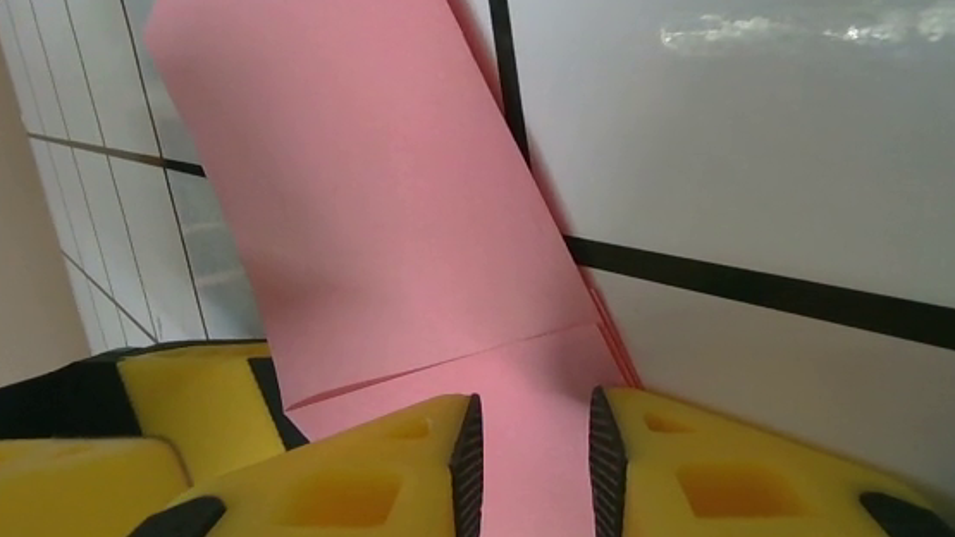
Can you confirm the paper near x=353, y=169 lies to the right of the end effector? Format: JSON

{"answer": false}

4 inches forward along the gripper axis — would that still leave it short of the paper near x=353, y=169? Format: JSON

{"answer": false}

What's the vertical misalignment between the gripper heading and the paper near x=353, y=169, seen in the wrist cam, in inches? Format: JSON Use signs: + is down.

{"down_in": -0.7}

